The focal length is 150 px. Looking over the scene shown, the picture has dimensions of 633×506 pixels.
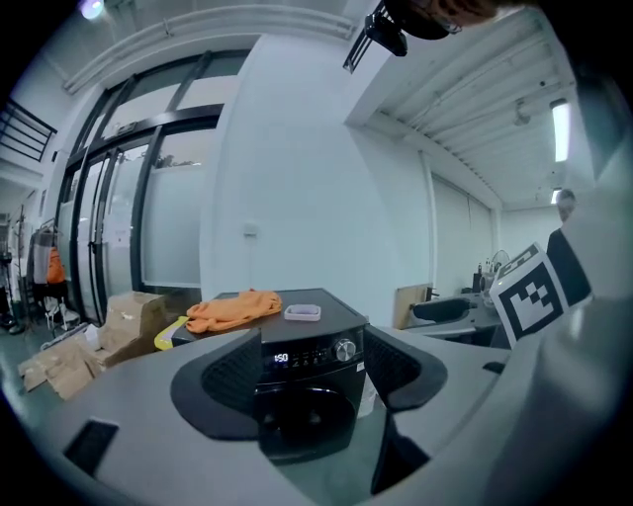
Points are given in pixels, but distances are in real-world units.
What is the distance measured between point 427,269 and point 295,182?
67.99 inches

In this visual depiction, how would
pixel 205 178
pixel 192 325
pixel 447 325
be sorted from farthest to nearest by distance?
pixel 205 178 > pixel 192 325 > pixel 447 325

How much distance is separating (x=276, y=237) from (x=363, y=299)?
0.929m

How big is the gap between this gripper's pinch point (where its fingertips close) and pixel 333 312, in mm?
458

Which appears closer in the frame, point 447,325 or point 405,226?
point 447,325

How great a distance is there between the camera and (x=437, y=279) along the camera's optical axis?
5.826 ft

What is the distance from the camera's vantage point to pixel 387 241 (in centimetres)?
134.9

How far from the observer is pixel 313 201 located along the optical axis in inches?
45.36

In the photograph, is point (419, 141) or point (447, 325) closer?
point (447, 325)

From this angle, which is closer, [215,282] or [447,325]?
[447,325]

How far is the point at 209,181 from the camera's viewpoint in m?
0.931

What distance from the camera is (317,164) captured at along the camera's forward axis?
45.36 inches

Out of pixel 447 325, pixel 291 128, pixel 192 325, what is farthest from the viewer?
pixel 291 128

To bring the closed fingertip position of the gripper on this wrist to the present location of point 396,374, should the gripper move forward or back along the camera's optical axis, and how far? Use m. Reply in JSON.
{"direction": "back", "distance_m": 0.056}

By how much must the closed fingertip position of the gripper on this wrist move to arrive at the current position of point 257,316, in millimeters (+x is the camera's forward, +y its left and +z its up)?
(344, 201, -153)

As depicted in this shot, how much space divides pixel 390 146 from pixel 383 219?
90.5cm

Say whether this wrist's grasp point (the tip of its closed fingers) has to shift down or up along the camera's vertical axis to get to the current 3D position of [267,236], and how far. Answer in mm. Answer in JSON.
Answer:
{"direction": "up", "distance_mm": 184}

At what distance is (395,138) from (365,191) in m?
0.916

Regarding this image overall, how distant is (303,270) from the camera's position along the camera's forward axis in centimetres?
114.6

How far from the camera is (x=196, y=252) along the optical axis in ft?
3.896

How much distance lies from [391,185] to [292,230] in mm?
1111

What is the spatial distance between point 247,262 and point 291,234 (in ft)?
1.257

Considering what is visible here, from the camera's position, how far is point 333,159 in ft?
3.894

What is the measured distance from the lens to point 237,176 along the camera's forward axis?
1000 mm

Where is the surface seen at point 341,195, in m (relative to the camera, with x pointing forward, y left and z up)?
(1.213, -0.216, 0.503)

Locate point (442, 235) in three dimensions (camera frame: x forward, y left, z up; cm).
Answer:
(179.7, -184.3, 27.1)

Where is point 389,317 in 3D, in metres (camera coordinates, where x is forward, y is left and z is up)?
(1.399, -0.758, -0.662)
